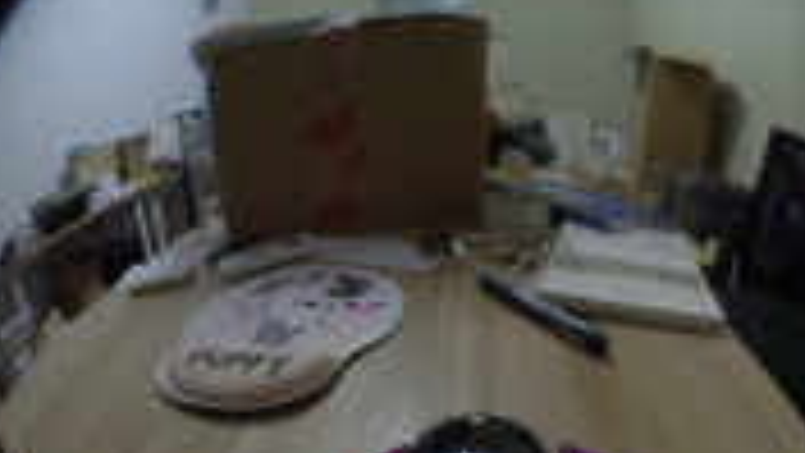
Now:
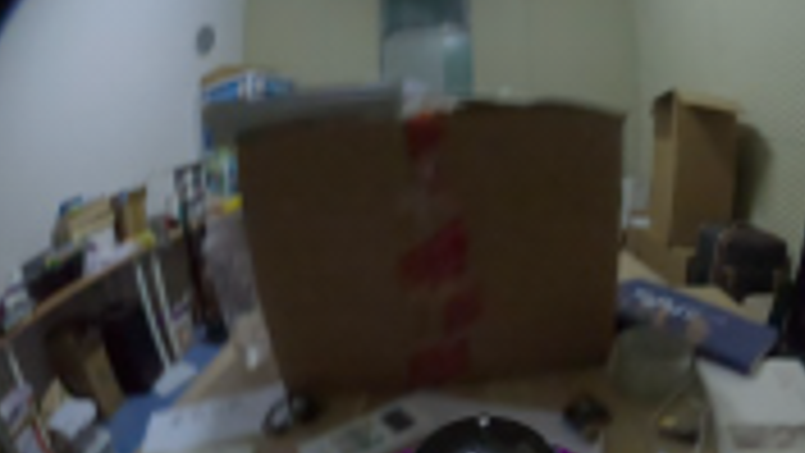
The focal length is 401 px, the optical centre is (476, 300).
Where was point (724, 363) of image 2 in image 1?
[587, 223]
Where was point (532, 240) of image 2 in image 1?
[405, 112]
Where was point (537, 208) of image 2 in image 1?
[409, 88]
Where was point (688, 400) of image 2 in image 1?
[541, 243]
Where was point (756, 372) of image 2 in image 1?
[620, 232]
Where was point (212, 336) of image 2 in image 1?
hidden
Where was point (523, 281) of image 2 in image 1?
[399, 144]
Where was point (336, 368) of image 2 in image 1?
[263, 216]
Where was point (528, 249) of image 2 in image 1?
[402, 119]
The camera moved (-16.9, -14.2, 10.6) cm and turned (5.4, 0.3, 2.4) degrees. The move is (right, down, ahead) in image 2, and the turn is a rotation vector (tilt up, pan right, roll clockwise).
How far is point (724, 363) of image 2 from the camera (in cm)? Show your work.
Same point in image 1: (587, 223)
Lens distortion: too large to triangulate
Estimated depth ≈ 43.3 cm
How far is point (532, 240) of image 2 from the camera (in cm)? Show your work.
Same point in image 1: (405, 112)
Lens distortion: too large to triangulate
Estimated depth ≈ 41.8 cm
